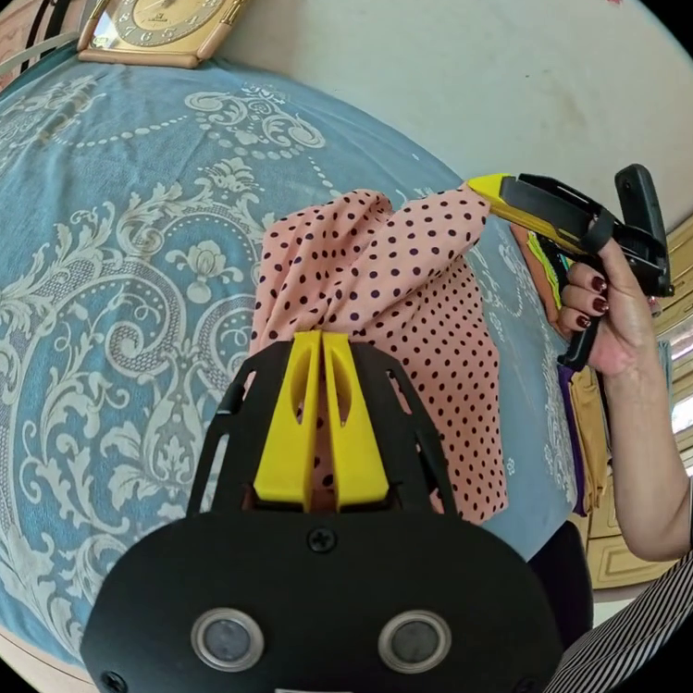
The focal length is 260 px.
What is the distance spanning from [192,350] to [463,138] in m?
1.062

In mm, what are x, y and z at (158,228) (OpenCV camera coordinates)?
(-182, -117, 197)

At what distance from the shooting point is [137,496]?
122 mm

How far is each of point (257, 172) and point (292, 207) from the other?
0.260ft

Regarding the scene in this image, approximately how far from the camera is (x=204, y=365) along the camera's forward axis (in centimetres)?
18.5

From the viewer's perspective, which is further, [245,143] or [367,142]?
[367,142]

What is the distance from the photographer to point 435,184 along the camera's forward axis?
625 mm

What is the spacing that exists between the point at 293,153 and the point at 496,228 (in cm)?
80.5

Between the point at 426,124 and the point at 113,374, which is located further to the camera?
the point at 426,124

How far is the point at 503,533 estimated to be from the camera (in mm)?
298

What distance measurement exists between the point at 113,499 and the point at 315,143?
0.580 meters

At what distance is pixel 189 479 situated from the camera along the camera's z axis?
148 millimetres

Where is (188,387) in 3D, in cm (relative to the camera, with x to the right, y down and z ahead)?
(-11.9, 3.1, 17.2)

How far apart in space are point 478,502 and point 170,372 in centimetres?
32.2

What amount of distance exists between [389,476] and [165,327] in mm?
197

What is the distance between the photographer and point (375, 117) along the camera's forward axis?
0.637 m

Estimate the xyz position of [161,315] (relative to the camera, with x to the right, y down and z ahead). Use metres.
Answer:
(-0.150, -0.026, 0.177)

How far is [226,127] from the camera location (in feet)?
0.992

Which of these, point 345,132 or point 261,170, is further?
point 345,132

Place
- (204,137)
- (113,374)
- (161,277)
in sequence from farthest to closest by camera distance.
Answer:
(204,137), (161,277), (113,374)

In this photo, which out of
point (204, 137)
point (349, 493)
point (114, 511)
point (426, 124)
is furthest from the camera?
point (426, 124)

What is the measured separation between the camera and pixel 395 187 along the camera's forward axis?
48.4 centimetres

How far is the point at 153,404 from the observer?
0.500 feet
